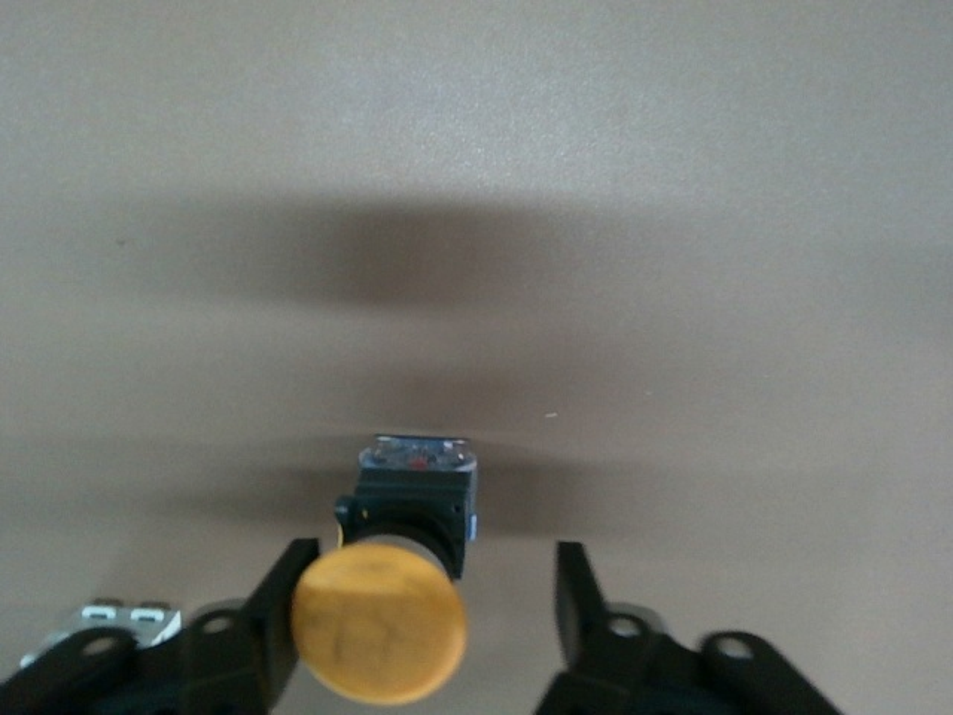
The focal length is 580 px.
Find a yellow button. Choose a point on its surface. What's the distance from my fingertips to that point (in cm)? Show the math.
Where the fingertips would meet: pixel (442, 569), depth ≈ 16.4 cm
Yellow button: pixel (378, 617), depth ≈ 12.0 cm
Ahead = object depth - fingertip depth = 12.0 - 16.4 = -4.4 cm
Right of the fingertips ≈ -1.0 cm
Down from the fingertips ≈ -0.6 cm
Straight-line distance = sqrt(ahead^2 + right^2 + down^2) = sqrt((-4.4)^2 + (-1.0)^2 + (-0.6)^2) = 4.6 cm
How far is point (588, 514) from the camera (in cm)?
20.1
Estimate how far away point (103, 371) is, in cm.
18.4
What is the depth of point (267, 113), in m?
0.166
